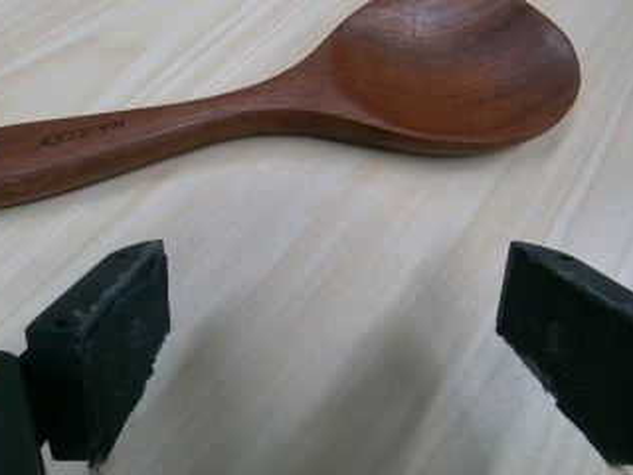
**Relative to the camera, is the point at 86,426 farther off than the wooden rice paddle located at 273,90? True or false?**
false

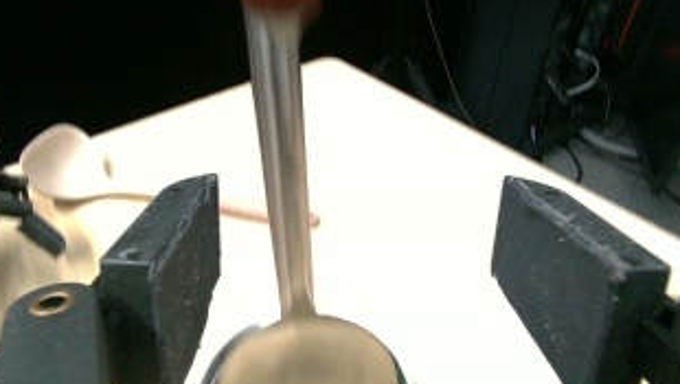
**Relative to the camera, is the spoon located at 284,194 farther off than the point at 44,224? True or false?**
false

